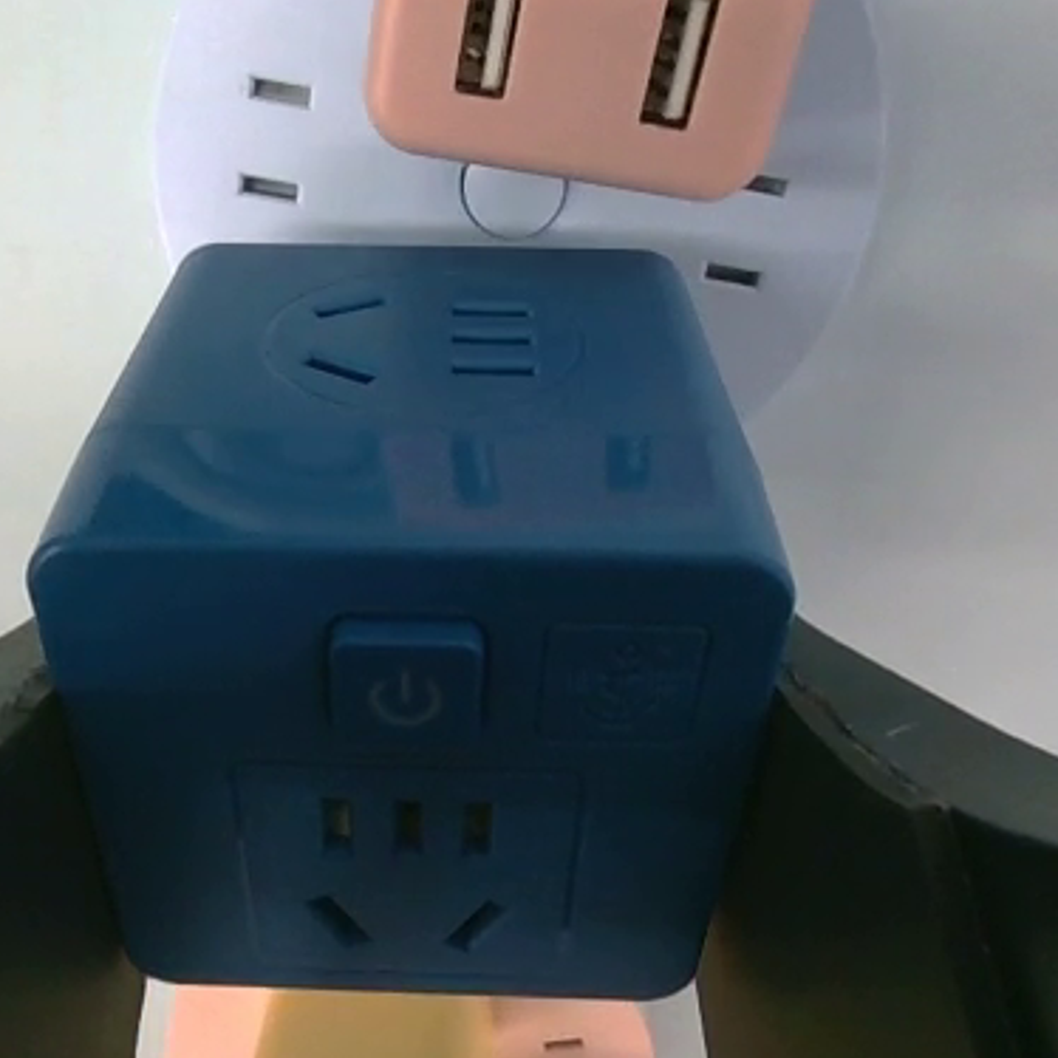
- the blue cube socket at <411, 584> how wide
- 63 mm
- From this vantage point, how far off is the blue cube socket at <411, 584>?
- 91 mm
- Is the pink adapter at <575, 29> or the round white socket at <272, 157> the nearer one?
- the pink adapter
